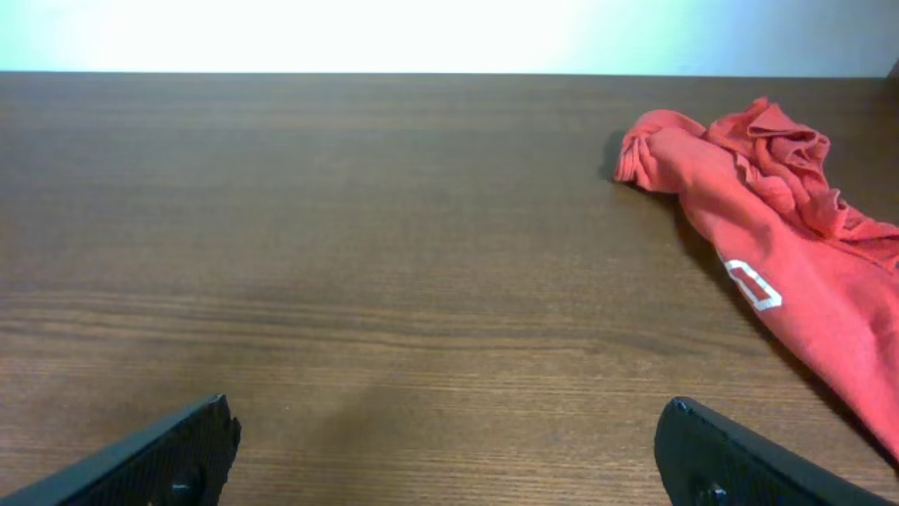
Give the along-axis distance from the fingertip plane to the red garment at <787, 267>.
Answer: Around 18 cm forward.
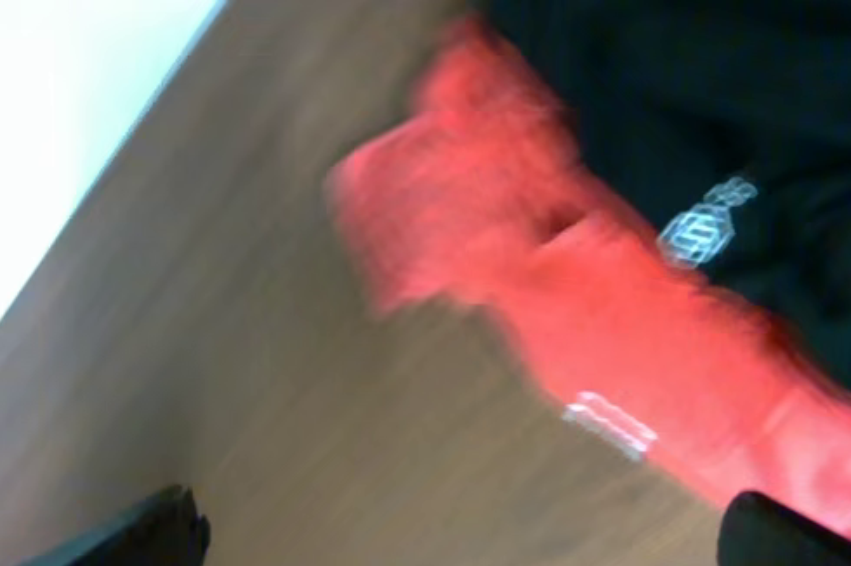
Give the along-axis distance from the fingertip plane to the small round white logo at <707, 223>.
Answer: Around 17 cm forward.
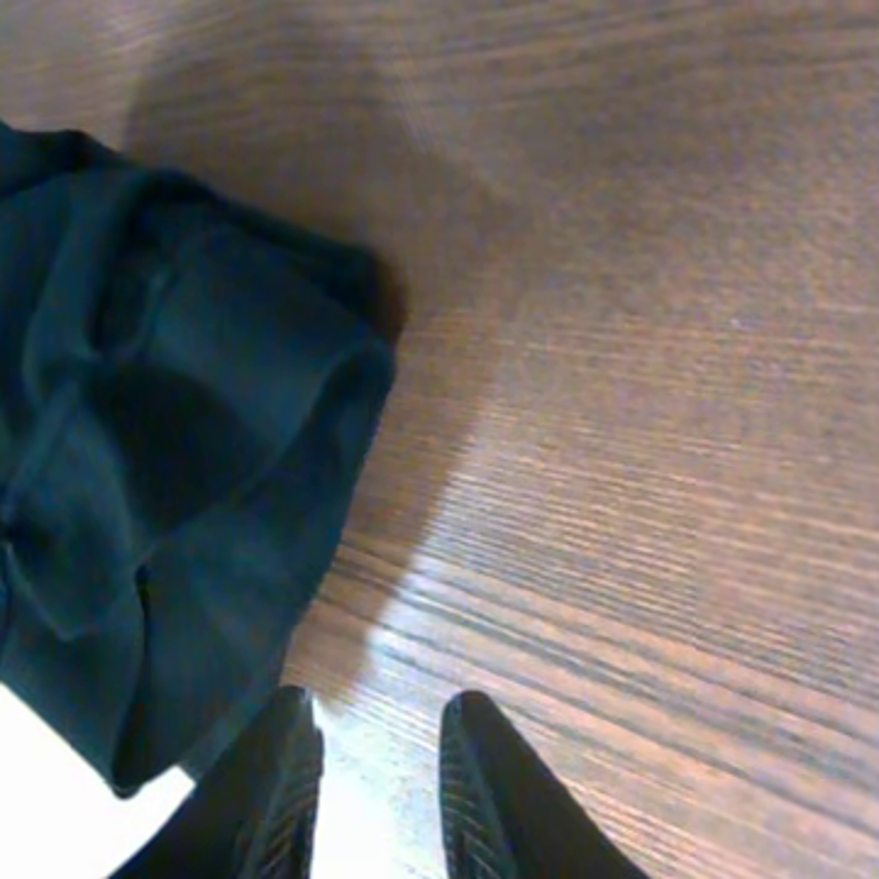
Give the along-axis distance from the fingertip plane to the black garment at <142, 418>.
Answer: Around 15 cm forward.
